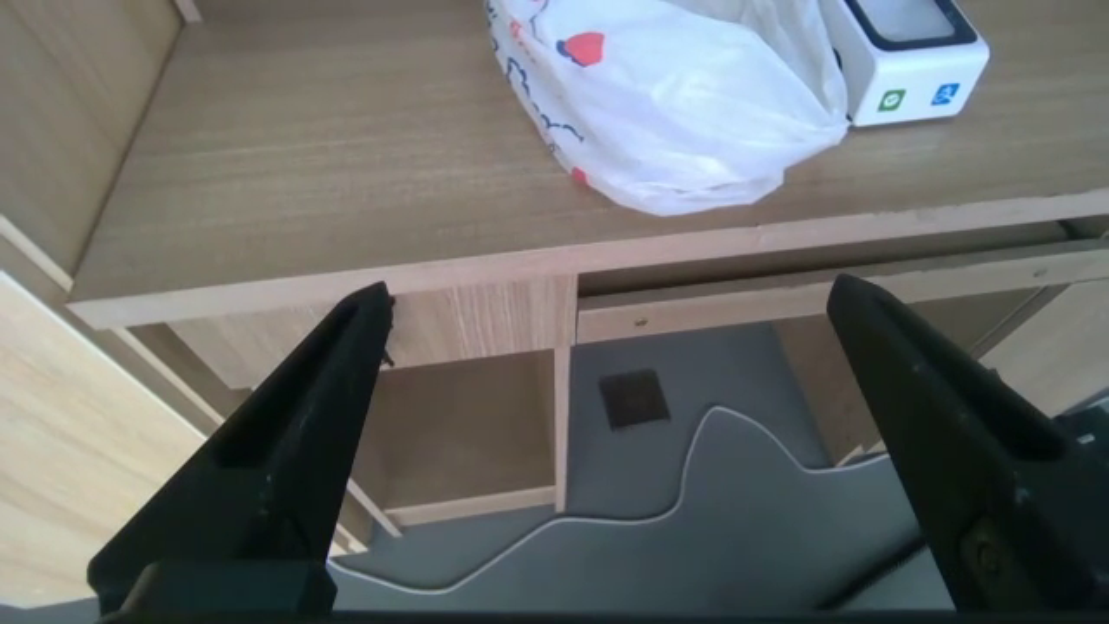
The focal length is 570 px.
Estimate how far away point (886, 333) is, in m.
0.10
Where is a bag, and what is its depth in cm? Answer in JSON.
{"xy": [683, 92], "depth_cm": 31.5}
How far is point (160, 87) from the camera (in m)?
0.46
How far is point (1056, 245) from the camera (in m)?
0.51
